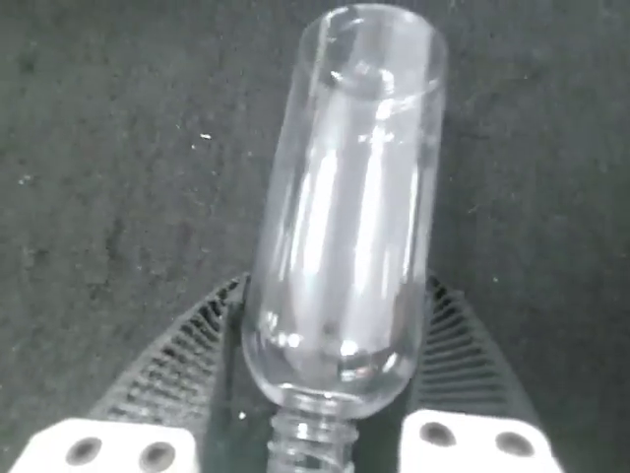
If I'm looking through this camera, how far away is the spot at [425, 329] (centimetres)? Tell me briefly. Somewhere near 12.1 centimetres.
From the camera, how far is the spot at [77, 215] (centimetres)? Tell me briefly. Close to 16.0 centimetres.
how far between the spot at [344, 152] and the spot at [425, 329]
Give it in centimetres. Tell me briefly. Roughly 5.6 centimetres in a straight line.
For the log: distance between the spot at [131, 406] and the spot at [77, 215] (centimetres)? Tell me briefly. It comes to 8.9 centimetres.
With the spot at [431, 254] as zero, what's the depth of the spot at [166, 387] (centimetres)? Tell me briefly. Depth difference is -2.8 centimetres.
